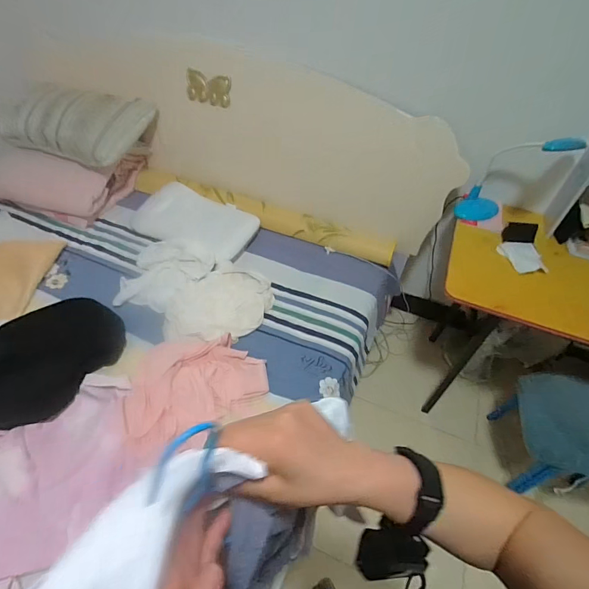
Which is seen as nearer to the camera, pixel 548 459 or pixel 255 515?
pixel 255 515

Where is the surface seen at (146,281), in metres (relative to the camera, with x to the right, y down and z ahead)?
(-0.535, -0.047, 1.320)

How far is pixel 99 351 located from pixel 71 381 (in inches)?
4.41

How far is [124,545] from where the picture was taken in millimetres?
233

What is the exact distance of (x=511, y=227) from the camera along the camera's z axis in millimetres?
1292

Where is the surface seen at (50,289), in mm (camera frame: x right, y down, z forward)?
(-873, -17, 1300)

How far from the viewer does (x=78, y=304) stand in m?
1.224

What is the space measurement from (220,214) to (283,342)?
697 mm

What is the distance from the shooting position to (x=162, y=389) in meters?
1.024

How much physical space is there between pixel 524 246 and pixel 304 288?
0.743m

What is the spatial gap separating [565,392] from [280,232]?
1.190 metres

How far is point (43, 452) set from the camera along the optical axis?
2.840ft

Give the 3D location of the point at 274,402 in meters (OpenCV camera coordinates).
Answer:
(-0.059, 0.313, 1.053)

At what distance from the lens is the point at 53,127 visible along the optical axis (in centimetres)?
150.6

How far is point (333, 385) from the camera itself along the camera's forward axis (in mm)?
1131

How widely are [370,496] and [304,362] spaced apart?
2.976 ft

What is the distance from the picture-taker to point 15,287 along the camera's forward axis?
4.143 ft

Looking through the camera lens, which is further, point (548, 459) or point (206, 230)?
point (206, 230)

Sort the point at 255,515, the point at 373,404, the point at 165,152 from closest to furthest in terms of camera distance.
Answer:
the point at 255,515, the point at 373,404, the point at 165,152

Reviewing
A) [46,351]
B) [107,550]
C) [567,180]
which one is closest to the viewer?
[107,550]

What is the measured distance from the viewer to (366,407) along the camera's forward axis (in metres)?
1.560

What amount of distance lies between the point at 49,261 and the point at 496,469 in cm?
194.0

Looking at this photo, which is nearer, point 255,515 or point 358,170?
point 255,515
